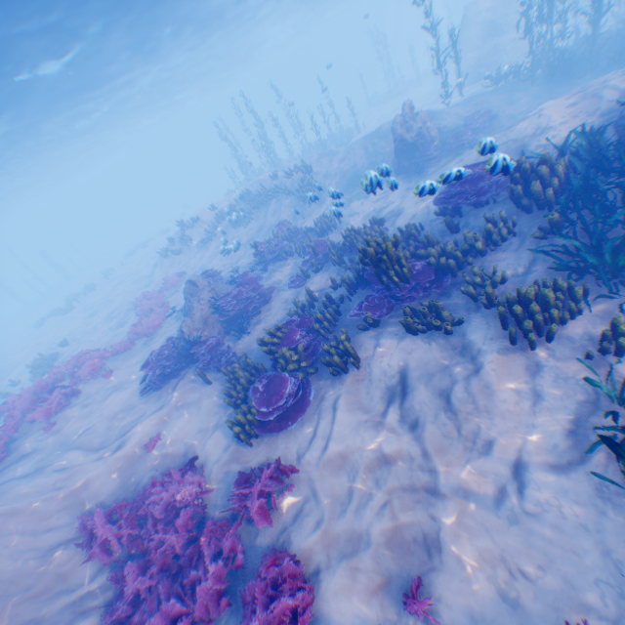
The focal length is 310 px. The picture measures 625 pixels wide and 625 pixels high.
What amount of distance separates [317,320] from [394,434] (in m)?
4.06

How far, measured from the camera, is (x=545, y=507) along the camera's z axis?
4.25m

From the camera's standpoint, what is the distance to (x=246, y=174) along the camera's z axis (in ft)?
104

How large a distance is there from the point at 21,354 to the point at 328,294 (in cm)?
2814

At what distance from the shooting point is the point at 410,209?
11.0 metres

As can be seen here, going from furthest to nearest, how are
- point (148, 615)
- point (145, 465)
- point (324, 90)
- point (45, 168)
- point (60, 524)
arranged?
point (45, 168)
point (324, 90)
point (145, 465)
point (60, 524)
point (148, 615)

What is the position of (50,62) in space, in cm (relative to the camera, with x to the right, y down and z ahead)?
(-1434, -1365, 1709)

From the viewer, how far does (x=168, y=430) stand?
29.1 ft

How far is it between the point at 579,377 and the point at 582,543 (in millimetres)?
2444

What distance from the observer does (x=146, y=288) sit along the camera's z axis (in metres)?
23.0

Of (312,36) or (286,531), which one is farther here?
(312,36)

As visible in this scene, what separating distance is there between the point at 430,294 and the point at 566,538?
5112 millimetres

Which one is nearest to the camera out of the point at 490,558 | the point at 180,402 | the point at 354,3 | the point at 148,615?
the point at 490,558

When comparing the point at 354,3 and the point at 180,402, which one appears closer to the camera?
the point at 180,402

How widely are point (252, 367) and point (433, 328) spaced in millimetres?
5031

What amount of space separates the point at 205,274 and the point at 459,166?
35.8 feet

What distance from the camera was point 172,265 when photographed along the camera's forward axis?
2341 centimetres

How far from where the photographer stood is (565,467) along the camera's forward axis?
14.7 feet

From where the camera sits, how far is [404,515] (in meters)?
4.92

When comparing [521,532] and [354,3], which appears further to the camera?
[354,3]

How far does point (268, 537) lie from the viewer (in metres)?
5.63

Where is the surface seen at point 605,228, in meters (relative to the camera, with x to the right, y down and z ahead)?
(5.78, -1.67, 6.16)

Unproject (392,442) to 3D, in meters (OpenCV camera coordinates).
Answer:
(1.50, 2.45, 5.88)
